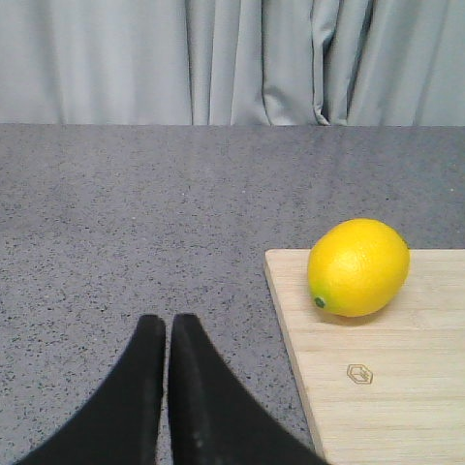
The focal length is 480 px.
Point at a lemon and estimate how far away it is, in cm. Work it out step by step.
Location: (358, 263)
Edge pixels: (358, 218), (358, 316)
Span in pixels = 316 - 218 = 98 px
Physical span ≈ 7.4 cm
Depth = focal length × physical span / span in pixels = 480 × 7.4 / 98 = 36.2 cm
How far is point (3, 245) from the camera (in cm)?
47.7
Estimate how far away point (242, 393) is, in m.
0.079
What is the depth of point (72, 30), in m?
0.658
